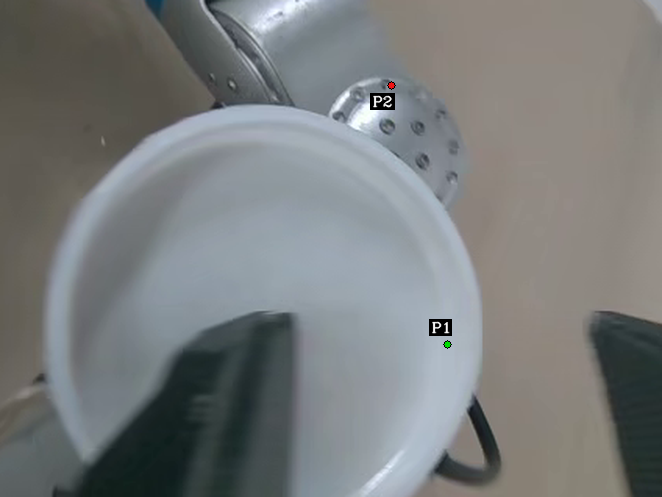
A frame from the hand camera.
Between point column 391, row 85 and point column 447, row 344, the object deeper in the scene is point column 391, row 85.
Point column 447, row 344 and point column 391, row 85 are 14.1 cm apart.
